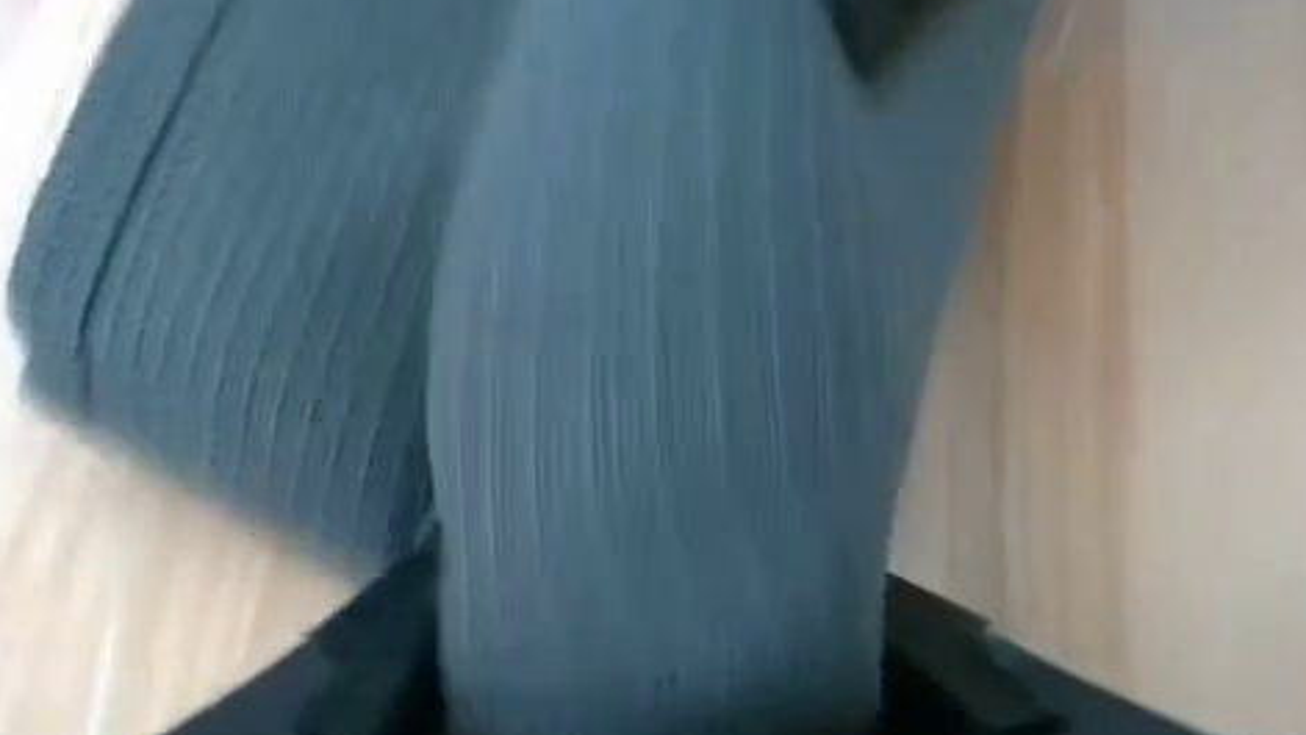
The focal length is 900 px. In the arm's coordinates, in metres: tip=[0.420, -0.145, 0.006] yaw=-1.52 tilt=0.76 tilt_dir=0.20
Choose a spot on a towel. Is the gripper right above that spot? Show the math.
Towel: at (675, 386)
Spot straight below the gripper: (612, 577)
Offset right in the picture ≈ 0.007 m
Offset up in the picture ≈ 0.006 m
Picture right, in the arm's axes = (cos(yaw), sin(yaw)) = (cos(-1.52), sin(-1.52)) = (0.051, -0.999)
Picture up, in the arm's axes = (-sin(yaw), cos(yaw)) = (0.999, 0.051)
Move = offset right × picture right + offset up × picture up = 0.007 × (0.051, -0.999) + 0.006 × (0.999, 0.051) = (0.006, -0.007) m
New position = tip + move = (0.420, -0.145) + (0.006, -0.007) = (0.426, -0.152) m
Length of the move = √(0.006² + (-0.007)²) = 0.009 m
Lined up (within 0.02 m)? 0.009 < 0.02, so yes
